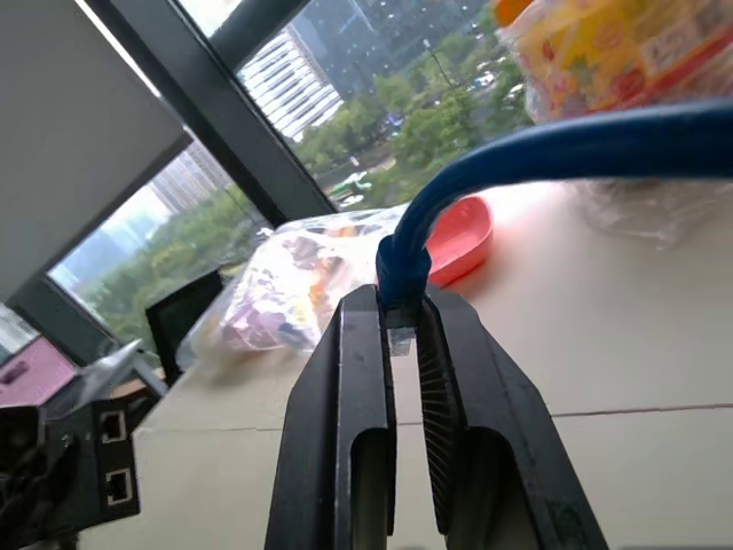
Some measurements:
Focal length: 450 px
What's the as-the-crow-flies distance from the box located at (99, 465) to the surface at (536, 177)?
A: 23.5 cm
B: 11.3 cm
A
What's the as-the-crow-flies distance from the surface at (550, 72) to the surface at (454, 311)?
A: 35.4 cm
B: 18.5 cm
A
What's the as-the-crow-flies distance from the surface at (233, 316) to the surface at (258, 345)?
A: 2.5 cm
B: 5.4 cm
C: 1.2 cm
B
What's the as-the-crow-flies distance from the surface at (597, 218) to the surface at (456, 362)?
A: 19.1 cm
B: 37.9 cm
B
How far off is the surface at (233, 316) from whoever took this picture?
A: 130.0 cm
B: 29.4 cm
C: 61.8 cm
C
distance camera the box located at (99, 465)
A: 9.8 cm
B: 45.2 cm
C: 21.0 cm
C
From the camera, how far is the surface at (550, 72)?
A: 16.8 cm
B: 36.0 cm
B
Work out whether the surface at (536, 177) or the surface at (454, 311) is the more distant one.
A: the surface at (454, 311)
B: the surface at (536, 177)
A
